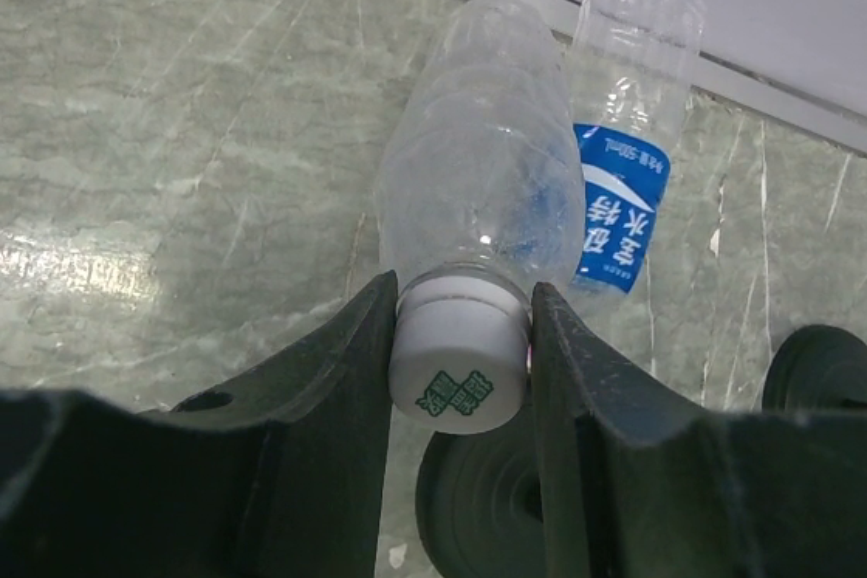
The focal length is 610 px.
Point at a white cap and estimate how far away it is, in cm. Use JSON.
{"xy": [462, 326], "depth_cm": 12.8}
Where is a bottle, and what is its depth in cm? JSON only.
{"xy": [480, 192], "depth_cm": 16.3}
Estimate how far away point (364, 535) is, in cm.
10.4
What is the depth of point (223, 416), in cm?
6.7
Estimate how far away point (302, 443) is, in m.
0.07
